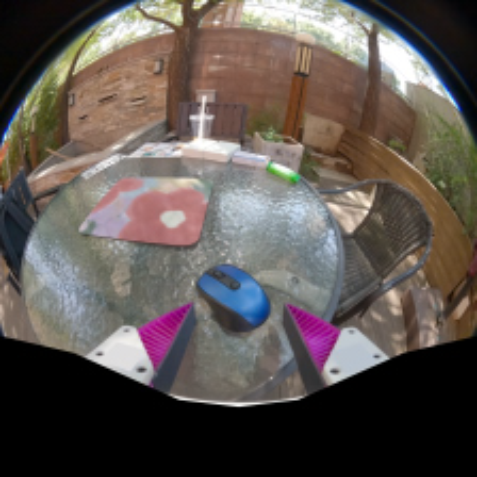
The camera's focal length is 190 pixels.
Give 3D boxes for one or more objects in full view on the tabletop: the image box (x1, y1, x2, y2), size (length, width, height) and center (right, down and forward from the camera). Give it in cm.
blue computer mouse: [196, 264, 270, 332]; [8.5, 5.6, 2.6]; [-0.7, 6.8, 20.6] cm

